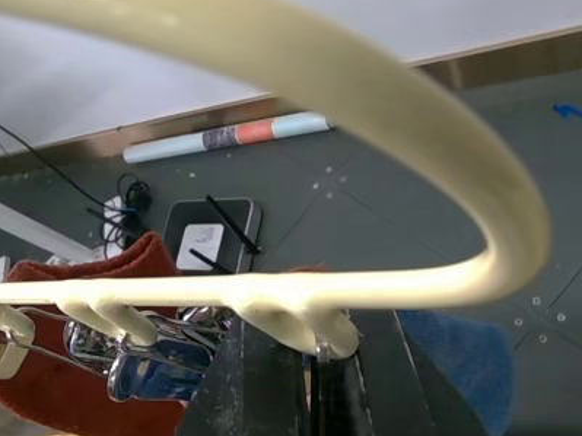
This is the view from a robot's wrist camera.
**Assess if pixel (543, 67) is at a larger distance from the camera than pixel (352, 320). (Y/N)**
Y.

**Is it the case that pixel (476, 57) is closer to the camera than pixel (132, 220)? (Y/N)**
Y.

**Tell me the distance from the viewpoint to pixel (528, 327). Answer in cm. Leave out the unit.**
90.0

